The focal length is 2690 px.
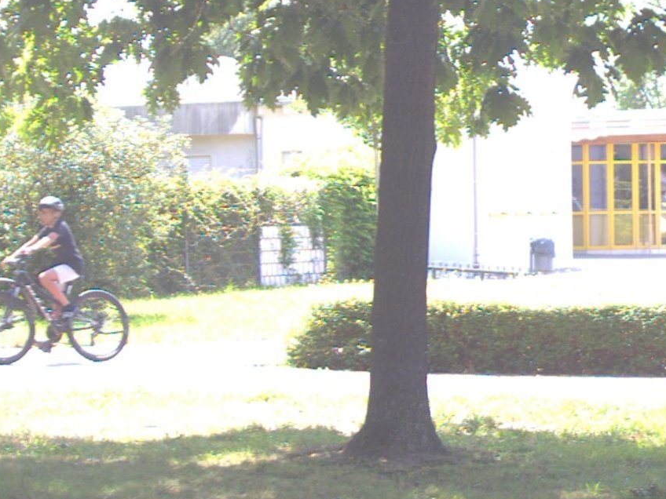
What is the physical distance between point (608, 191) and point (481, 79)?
49.8 m

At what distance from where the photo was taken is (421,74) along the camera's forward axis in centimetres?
1576

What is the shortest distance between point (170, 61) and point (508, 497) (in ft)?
18.2

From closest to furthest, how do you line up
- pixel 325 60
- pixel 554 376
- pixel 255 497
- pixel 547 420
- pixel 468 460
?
pixel 255 497, pixel 468 460, pixel 325 60, pixel 547 420, pixel 554 376

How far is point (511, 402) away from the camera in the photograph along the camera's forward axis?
20.1 m

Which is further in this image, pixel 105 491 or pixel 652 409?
pixel 652 409

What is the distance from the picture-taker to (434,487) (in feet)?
47.7

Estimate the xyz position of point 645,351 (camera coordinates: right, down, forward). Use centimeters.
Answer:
(274, 89, 2351)

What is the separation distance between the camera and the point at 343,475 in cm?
1482

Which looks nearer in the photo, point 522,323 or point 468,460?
point 468,460

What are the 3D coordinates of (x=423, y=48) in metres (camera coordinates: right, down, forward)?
(0.53, -1.17, 15.74)

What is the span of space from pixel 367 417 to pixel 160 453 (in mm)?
3502

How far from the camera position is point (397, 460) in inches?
605

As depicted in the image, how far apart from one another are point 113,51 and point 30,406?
2.94 meters

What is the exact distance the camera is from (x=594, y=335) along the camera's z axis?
76.7 feet

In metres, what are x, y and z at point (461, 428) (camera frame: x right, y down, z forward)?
(0.88, 1.22, 18.37)

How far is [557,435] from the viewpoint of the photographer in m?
18.0

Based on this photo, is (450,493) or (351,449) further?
(351,449)

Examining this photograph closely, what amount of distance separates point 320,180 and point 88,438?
1066 inches

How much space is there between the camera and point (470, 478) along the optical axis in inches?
582

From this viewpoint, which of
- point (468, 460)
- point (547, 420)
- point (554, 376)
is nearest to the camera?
point (468, 460)

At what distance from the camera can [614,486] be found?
14482 millimetres

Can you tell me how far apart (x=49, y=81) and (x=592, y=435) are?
4281 mm
